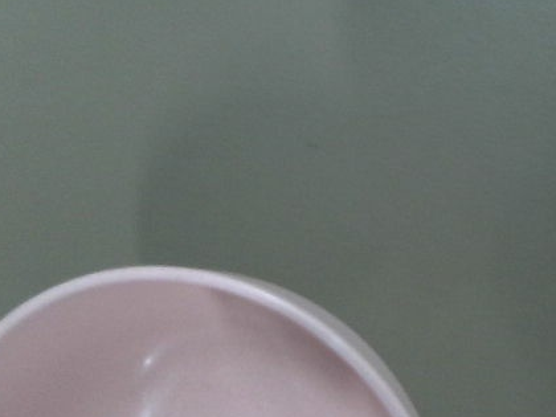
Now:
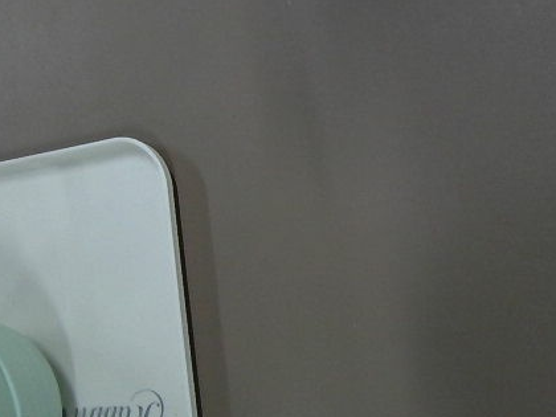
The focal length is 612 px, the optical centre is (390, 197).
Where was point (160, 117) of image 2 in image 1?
out of view
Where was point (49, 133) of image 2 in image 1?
out of view
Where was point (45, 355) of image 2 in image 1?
out of view
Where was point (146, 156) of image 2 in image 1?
out of view
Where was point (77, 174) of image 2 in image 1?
out of view
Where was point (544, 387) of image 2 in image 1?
hidden
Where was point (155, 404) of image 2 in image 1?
out of view
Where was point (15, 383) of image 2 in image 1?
out of view
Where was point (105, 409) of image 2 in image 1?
out of view
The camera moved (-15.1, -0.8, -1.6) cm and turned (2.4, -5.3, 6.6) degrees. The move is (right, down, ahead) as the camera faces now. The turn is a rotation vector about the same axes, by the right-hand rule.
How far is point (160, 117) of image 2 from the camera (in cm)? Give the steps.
In image 1: out of view, so can't triangulate
Depth ≈ 38.2 cm
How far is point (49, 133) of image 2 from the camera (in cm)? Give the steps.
In image 1: out of view, so can't triangulate
Depth ≈ 40.9 cm
